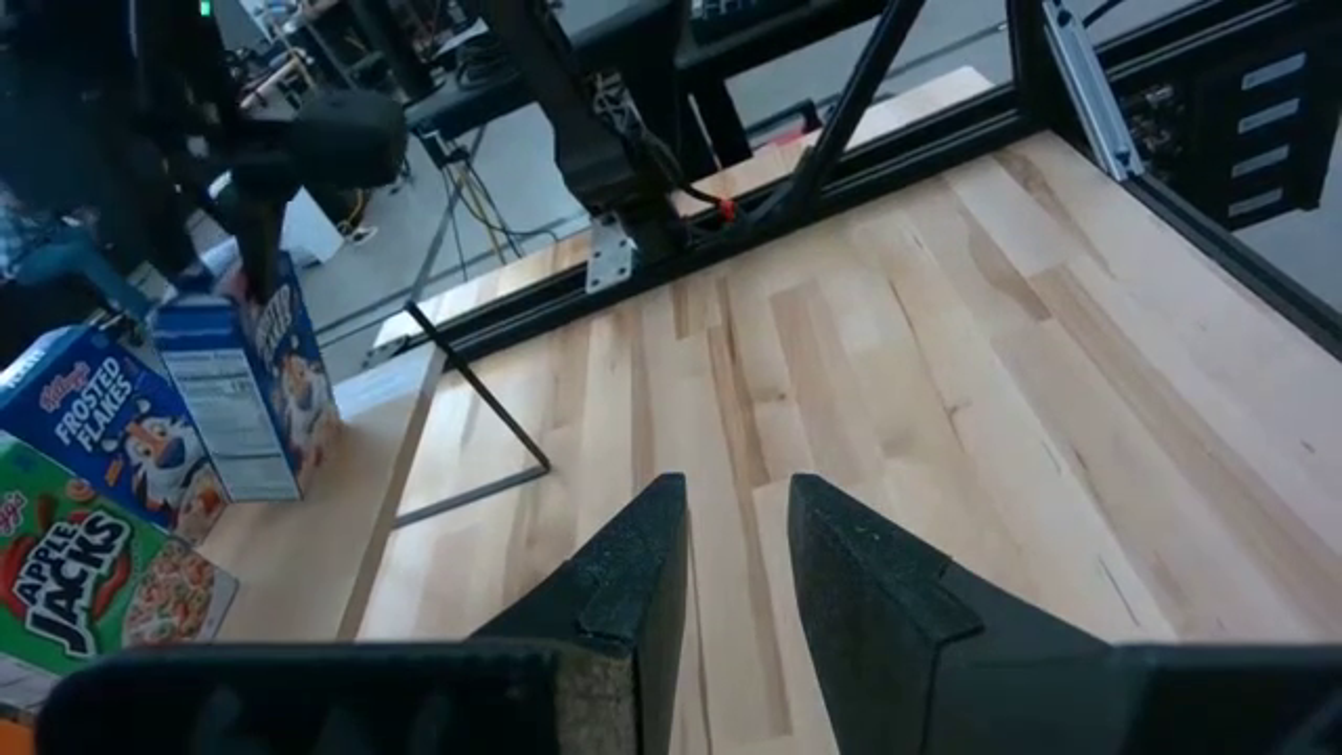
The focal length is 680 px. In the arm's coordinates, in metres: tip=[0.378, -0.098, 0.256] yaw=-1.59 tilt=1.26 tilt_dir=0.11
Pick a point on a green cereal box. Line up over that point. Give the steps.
Green cereal box: at (110, 588)
Spot straight below the gripper: below the picture
Error right in the picture ≈ -0.305 m
Error up in the picture ≈ 0.100 m
Picture right, in the arm's axes = (cos(yaw), sin(yaw)) = (cos(-1.59), sin(-1.59)) = (-0.019, -1.000)
Picture up, in the arm's axes = (-sin(yaw), cos(yaw)) = (1.000, -0.019)
Move = error right × picture right + error up × picture up = -0.305 × (-0.019, -1.000) + 0.100 × (1.000, -0.019) = (0.106, 0.303) m
New position = tip + move = (0.378, -0.098) + (0.106, 0.303) = (0.484, 0.205) m
Length of the move = √(0.106² + 0.303²) = 0.321 m
Lined up to begin with (within 0.02 m)? 0.321 ≥ 0.02, so no
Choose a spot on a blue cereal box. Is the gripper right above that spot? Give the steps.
Blue cereal box: at (91, 407)
Spot straight below the gripper: below the picture
Error right in the picture ≈ -0.363 m
Error up in the picture ≈ 0.202 m
Picture right, in the arm's axes = (cos(yaw), sin(yaw)) = (cos(-1.59), sin(-1.59)) = (-0.019, -1.000)
Picture up, in the arm's axes = (-sin(yaw), cos(yaw)) = (1.000, -0.019)
Move = error right × picture right + error up × picture up = -0.363 × (-0.019, -1.000) + 0.202 × (1.000, -0.019) = (0.209, 0.359) m
New position = tip + move = (0.378, -0.098) + (0.209, 0.359) = (0.587, 0.261) m
Length of the move = √(0.209² + 0.359²) = 0.415 m
Lined up (within 0.02 m)? 0.415 ≥ 0.02, so no
